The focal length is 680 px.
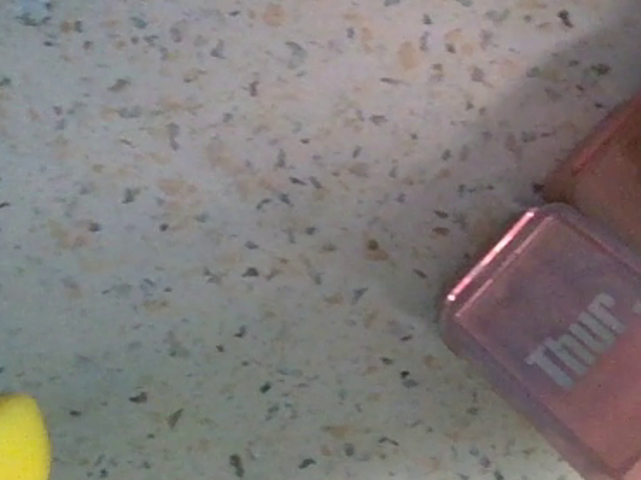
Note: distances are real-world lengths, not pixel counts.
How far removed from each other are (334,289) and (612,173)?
0.053 m

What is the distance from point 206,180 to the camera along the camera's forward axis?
12.7 centimetres

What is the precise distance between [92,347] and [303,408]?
41 mm

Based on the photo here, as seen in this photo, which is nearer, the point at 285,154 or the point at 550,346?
the point at 550,346

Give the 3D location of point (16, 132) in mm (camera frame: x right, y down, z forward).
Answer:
(-57, -20, 128)

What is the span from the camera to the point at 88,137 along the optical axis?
5.01 inches

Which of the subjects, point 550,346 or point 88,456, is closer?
point 550,346

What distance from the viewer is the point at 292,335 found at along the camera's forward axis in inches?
5.00

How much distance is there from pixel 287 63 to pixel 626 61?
6.4 cm

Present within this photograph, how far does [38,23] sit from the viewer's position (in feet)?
0.416

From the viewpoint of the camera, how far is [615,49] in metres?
0.122

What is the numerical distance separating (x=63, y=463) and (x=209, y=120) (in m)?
0.069

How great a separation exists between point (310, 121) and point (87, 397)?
0.066 meters

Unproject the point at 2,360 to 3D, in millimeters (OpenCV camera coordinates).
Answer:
(-58, 22, 130)

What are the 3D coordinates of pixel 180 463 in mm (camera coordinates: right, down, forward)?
(-26, 41, 129)

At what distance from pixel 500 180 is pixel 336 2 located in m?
0.046

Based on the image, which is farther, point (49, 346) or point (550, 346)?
point (49, 346)

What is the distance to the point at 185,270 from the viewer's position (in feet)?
0.418

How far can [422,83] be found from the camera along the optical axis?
0.124 m

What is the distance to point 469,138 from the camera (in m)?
0.124

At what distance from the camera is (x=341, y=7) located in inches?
4.89
